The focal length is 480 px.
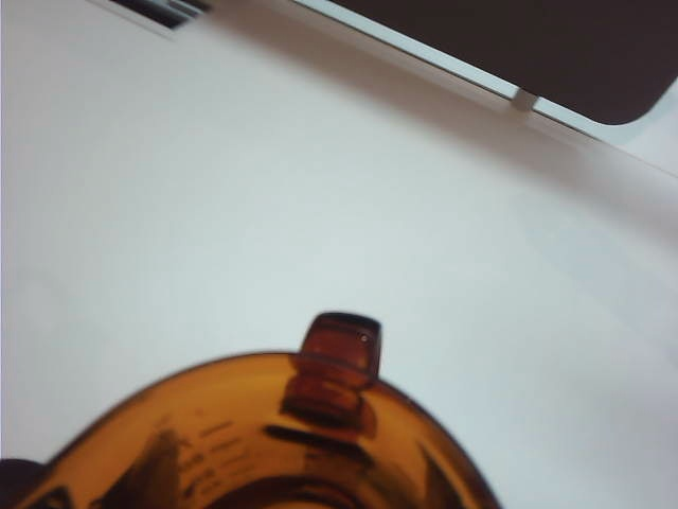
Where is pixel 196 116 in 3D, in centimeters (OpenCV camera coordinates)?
(-11.8, -10.9, 38.6)

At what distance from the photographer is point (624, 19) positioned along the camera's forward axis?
392mm

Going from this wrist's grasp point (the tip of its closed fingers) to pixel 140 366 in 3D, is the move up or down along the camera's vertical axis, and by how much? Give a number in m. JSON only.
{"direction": "down", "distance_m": 0.022}

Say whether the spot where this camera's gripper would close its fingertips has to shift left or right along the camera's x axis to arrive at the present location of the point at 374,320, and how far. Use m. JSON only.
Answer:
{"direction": "right", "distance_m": 0.028}

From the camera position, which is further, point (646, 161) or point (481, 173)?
point (646, 161)

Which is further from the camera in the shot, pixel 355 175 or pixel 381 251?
pixel 355 175

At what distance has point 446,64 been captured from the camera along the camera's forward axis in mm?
517

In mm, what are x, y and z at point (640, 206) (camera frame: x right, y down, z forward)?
(264, -42, 432)

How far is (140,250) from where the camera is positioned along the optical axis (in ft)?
0.977

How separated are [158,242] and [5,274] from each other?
3.22 inches

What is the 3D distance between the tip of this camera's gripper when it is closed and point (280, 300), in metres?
0.204

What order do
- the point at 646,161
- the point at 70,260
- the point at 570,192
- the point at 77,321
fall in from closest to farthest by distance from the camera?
the point at 77,321 → the point at 70,260 → the point at 570,192 → the point at 646,161

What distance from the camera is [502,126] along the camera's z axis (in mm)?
466

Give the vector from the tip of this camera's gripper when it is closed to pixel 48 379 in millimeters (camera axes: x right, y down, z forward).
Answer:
(-139, 25, 145)

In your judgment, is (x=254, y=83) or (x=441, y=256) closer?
(x=441, y=256)

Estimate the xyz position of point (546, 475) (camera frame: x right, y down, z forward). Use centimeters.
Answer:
(11.0, 12.2, 26.5)

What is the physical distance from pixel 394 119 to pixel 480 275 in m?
0.174

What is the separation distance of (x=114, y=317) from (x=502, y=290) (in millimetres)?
249

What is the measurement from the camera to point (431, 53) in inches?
20.60

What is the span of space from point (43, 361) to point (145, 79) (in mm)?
252

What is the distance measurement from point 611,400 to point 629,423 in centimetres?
1.6

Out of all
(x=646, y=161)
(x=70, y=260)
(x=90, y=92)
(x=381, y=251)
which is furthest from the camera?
(x=646, y=161)

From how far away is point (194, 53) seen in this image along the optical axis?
0.436 m

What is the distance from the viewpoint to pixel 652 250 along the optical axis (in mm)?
399

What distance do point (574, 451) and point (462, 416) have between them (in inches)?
2.67

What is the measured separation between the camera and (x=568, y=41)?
0.422 m

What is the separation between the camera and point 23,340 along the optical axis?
0.819 ft
